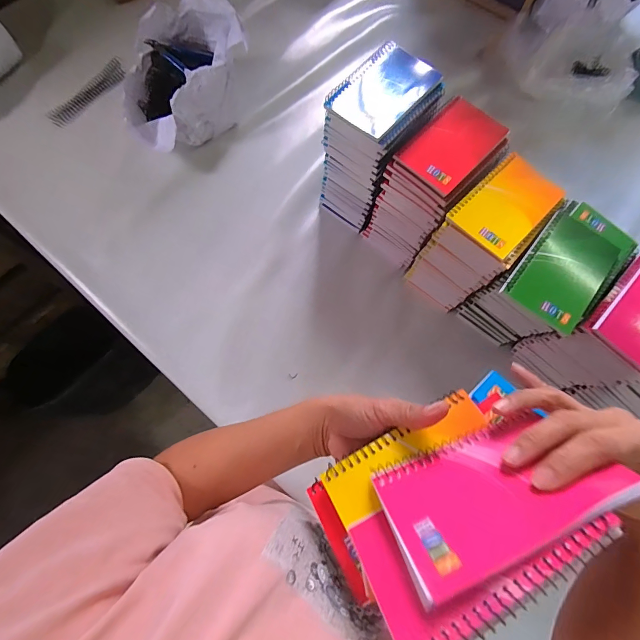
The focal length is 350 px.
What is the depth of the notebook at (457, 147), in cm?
43.0
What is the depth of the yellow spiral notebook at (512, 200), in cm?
41.4
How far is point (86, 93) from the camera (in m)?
0.622
